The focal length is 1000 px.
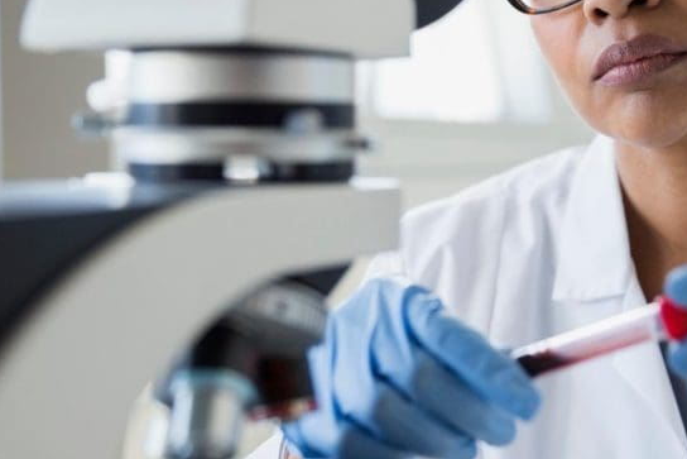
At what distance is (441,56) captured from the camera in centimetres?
345

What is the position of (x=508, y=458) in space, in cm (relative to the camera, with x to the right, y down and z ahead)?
(18, 26, 111)

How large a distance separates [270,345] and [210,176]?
3.4 inches

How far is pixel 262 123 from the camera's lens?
48 cm

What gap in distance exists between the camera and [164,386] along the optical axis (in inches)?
20.5

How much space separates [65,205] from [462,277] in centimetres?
84

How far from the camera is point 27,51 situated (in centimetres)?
123

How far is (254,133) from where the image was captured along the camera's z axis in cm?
48

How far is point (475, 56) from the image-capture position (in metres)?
3.60

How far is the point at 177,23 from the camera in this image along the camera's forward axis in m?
0.45

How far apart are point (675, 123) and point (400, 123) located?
1.49 m

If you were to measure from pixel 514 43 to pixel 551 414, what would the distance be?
2.67 m

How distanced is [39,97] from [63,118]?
1.5 inches

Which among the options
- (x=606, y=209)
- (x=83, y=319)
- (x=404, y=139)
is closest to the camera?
(x=83, y=319)

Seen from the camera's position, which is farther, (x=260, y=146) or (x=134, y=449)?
(x=134, y=449)

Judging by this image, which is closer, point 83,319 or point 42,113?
point 83,319

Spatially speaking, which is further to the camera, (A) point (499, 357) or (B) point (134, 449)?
(B) point (134, 449)

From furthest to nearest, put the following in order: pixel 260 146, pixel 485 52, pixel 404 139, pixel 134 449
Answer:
1. pixel 485 52
2. pixel 404 139
3. pixel 134 449
4. pixel 260 146

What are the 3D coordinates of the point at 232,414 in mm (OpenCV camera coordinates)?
(-53, 89, 493)

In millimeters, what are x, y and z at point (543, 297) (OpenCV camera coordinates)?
(241, 82, 1188)

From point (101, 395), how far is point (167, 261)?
6cm

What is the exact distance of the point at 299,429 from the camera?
85cm

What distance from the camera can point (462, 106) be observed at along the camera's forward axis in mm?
3622
